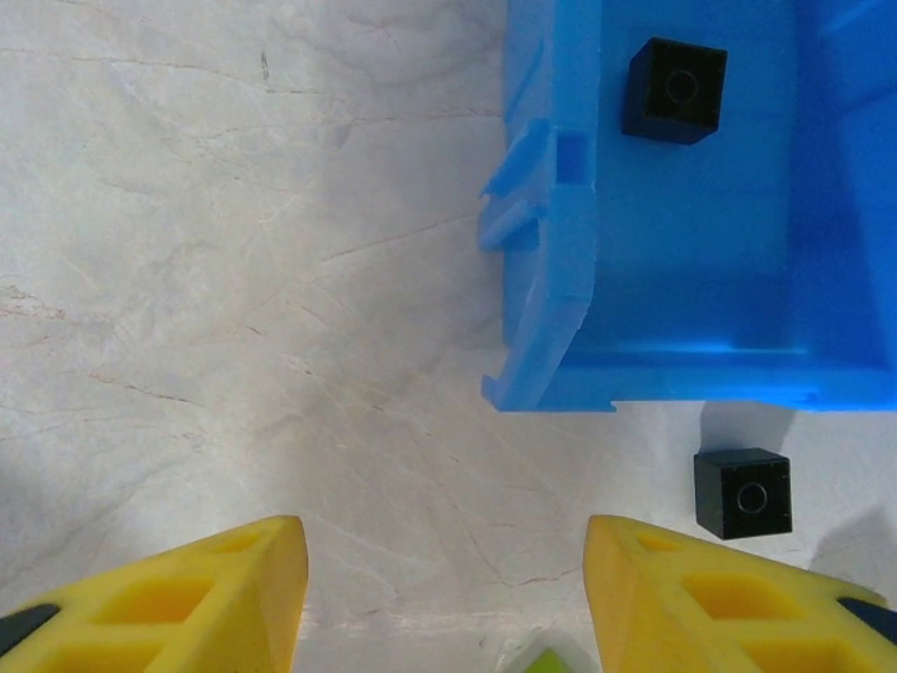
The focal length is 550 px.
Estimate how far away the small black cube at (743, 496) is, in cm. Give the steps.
True size: about 3.5 cm
Endpoints: (741, 449), (745, 536)
Size in pixels = sqrt((745 - 741)^2 + (536 - 449)^2) = 87 px
Depth = focal length * true size / size in pixels = 550 * 3.5 / 87 = 22.1 cm
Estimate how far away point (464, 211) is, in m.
0.232
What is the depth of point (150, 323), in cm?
22.2
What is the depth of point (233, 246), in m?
0.224
